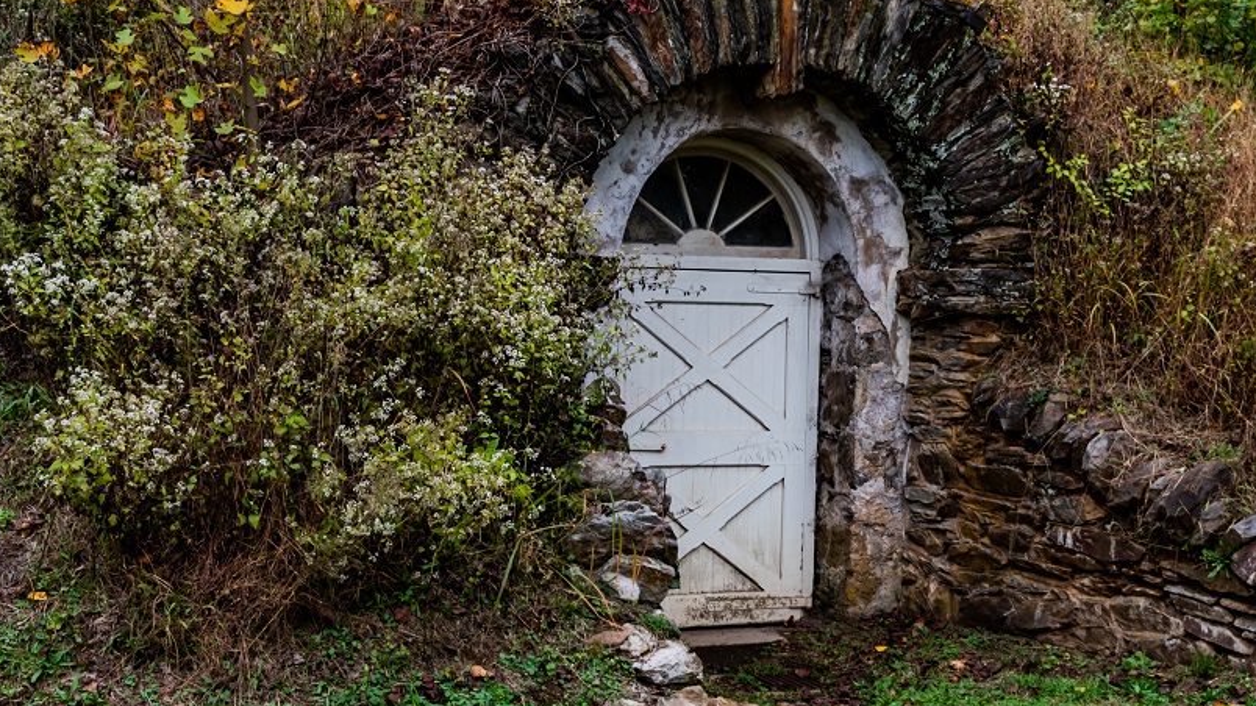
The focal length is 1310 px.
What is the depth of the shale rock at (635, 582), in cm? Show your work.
Edges: (596, 572), (673, 583)
True span ≈ 35.6 cm
Apparent span = sqrt((673 - 596)^2 + (583 - 572)^2) = 78 px
Depth = focal length * true span / apparent span = 1310 * 35.6 / 78 = 597.9 cm
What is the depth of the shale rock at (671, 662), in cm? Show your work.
Edges: (632, 666), (700, 660)
True span ≈ 28.4 cm
Apparent span = sqrt((700 - 632)^2 + (666 - 660)^2) = 68 px
Depth = focal length * true span / apparent span = 1310 * 28.4 / 68 = 547.1 cm
